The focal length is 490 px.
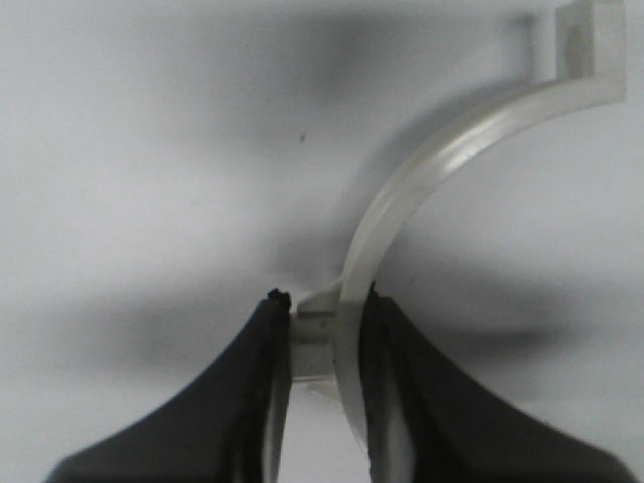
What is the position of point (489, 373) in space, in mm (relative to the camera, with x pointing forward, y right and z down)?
(154, 52, 48)

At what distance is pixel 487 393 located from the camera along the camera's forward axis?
7.8 centimetres

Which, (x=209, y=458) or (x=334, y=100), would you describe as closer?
(x=209, y=458)

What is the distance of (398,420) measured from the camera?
0.268 ft

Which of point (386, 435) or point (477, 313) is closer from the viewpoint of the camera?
point (386, 435)

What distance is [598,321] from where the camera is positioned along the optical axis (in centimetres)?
15.4

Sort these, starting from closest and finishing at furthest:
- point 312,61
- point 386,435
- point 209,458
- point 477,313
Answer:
point 209,458 < point 386,435 < point 312,61 < point 477,313

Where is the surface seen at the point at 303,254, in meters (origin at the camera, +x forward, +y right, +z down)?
(0.139, -0.005, 0.010)

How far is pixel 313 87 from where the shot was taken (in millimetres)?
129

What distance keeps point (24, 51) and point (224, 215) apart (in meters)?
0.062

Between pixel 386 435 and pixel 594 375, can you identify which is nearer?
pixel 386 435

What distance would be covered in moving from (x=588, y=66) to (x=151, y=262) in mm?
118

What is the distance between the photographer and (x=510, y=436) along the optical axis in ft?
0.215

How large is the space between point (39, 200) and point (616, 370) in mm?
178

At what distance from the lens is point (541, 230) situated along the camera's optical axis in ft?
0.476

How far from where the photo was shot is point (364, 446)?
132 millimetres

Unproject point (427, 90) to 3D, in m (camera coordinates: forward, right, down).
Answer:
(0.132, 0.028, -0.034)

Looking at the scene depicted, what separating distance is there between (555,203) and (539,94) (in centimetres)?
4.4

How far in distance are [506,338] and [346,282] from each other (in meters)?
0.062

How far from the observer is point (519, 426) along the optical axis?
0.069 metres

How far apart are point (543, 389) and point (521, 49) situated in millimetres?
104

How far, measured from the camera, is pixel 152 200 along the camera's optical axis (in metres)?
0.131

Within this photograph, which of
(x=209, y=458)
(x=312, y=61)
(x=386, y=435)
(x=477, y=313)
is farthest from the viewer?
(x=477, y=313)
